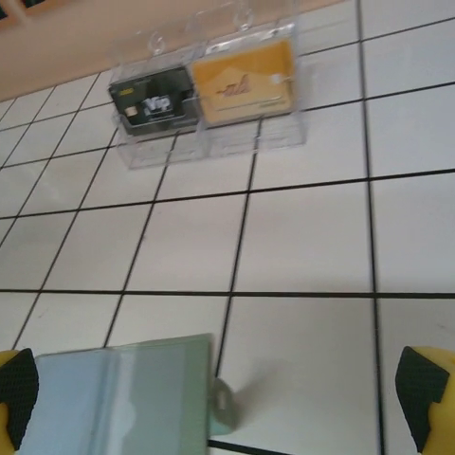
The move that takes the tool tip to the black card at column 153, row 103, in its own frame, is 59 mm left, 19 mm up and 332 mm forward.
The left/right displacement of the holder at column 123, row 397 relative to the tool tip is 61 mm left.
Along the tool axis, the holder at column 123, row 397 sits beyond the tool tip by 113 mm.
